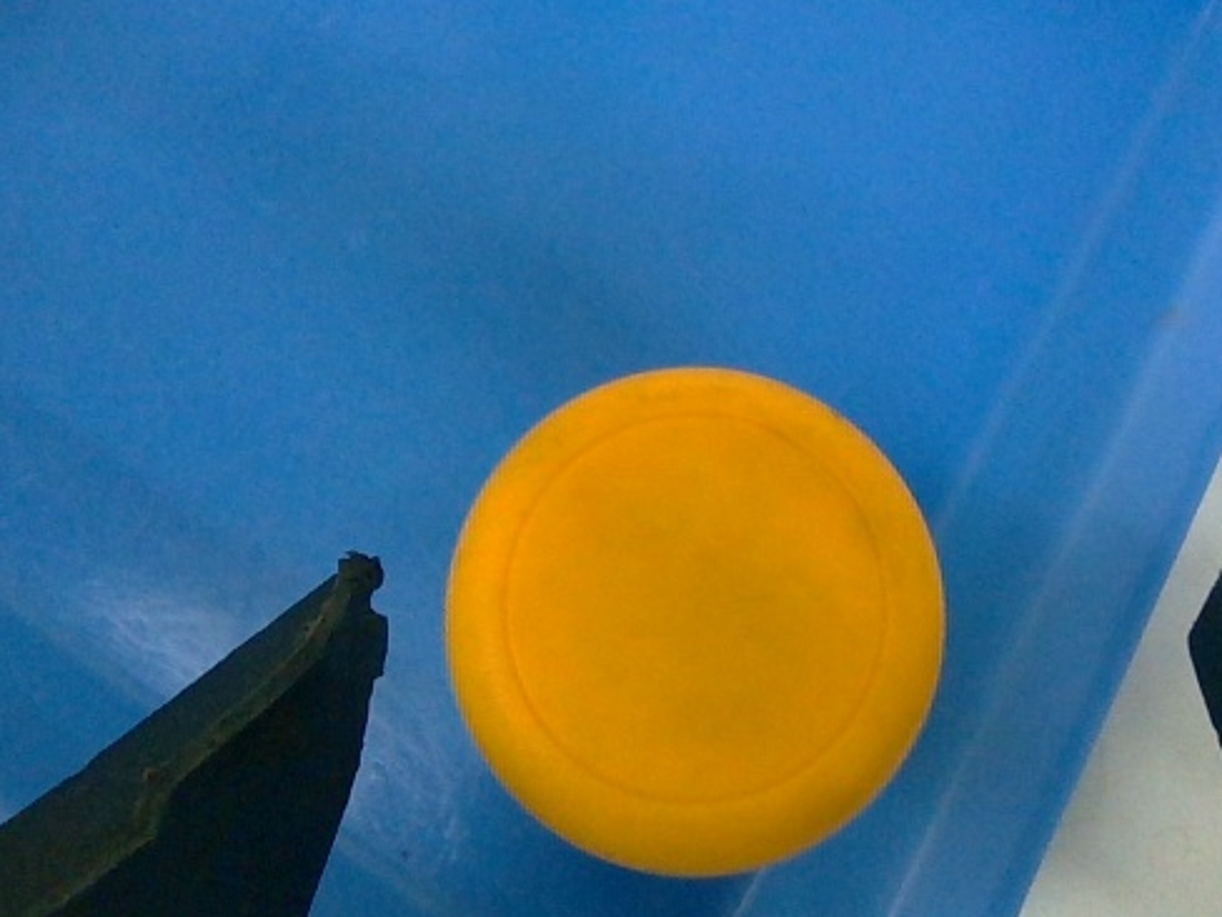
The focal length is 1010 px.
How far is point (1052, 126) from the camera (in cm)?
17.9
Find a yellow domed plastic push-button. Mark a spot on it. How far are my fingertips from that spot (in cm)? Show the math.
Where the fingertips would meet: pixel (788, 614), depth ≈ 10.1 cm
Yellow domed plastic push-button: pixel (697, 607), depth ≈ 7.9 cm
Forward = object depth - fingertip depth = 7.9 - 10.1 = -2.2 cm
Right of the fingertips ≈ -0.9 cm
Down from the fingertips ≈ -0.6 cm
Straight-line distance = √(forward² + right² + down²) = √((-2.2)² + (-0.9)² + (-0.6)²) = 2.5 cm
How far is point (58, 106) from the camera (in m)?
0.179
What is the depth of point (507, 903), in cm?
13.7
